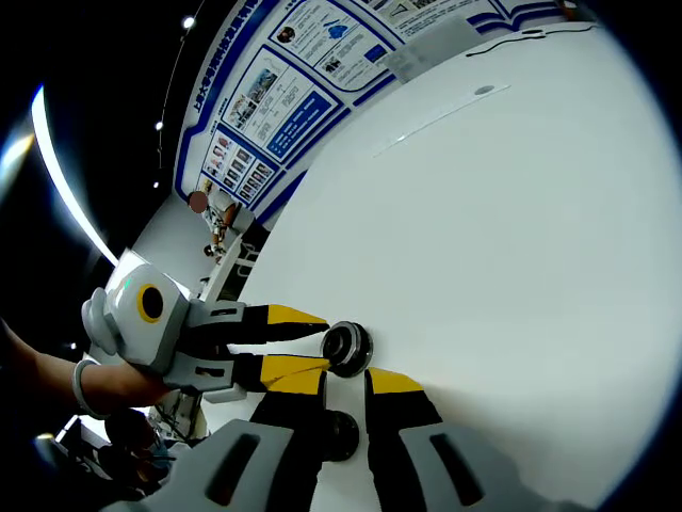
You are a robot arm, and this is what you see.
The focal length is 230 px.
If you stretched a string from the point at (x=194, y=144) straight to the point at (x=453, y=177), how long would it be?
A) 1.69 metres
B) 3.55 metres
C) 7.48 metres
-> B)
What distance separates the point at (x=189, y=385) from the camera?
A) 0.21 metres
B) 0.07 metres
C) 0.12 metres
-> C)
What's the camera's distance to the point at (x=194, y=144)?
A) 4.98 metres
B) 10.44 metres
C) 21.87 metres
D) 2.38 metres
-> D)
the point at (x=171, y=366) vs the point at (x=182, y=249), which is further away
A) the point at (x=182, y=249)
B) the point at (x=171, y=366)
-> A)
